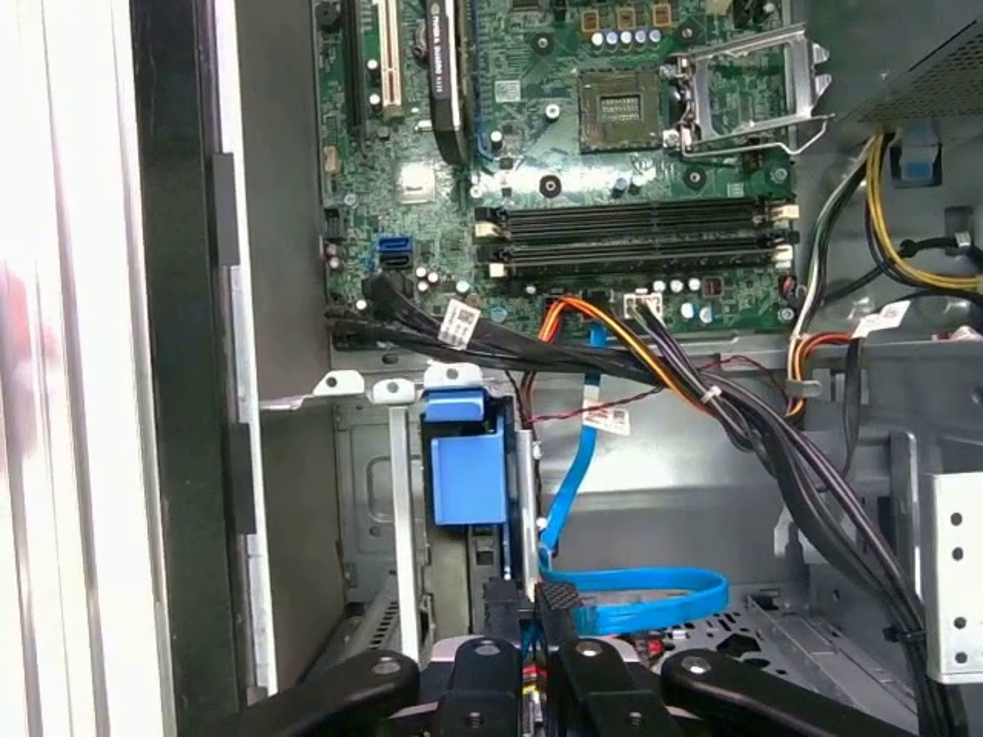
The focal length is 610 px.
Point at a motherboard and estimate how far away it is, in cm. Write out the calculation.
Location: (513, 165)
Edge pixels: (321, 167), (791, 167)
Size in the image = 791 - 321 = 470 px
Physical size: about 24.5 cm
Depth = focal length * physical size / size in the image = 610 * 24.5 / 470 = 31.8 cm
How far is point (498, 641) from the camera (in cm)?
12.3
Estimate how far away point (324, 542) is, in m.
0.300
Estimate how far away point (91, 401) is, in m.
0.351
